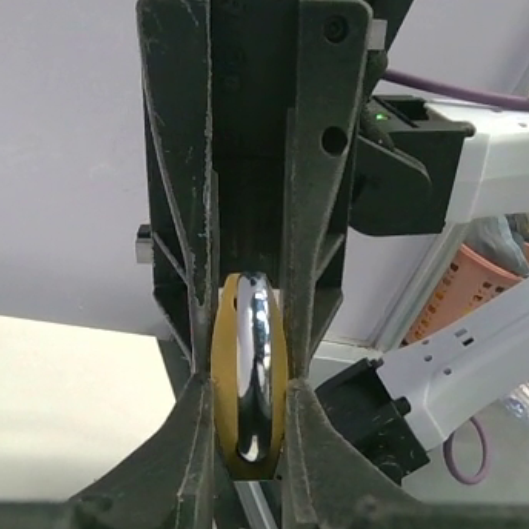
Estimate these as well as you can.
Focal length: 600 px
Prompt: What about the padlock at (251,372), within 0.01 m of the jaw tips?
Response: No

